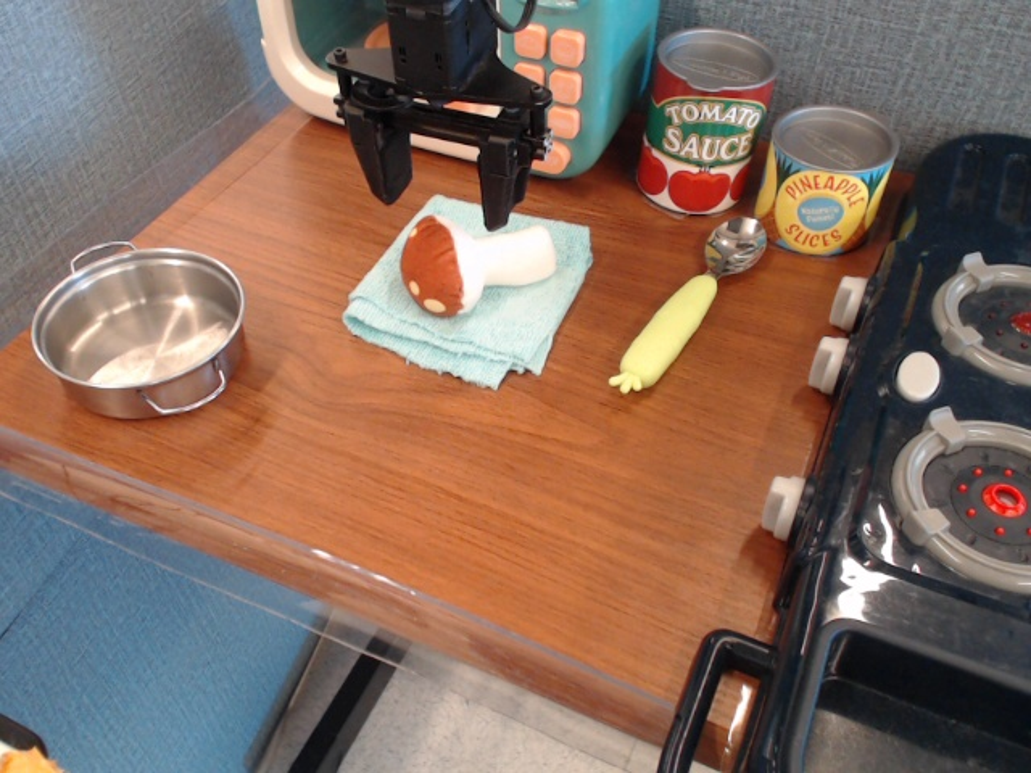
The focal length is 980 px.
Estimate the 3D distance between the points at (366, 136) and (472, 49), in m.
0.063
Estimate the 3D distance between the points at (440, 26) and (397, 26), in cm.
2.0
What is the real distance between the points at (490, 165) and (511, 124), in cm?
1.9
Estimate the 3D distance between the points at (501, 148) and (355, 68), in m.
0.074
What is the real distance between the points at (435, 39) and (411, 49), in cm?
1.3
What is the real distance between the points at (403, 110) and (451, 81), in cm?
3.8
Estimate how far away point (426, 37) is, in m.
0.387
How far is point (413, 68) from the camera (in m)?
0.400
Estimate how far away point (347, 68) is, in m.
0.419
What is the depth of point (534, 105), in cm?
39.7
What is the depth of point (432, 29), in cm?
38.3
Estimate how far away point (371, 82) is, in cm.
43.1
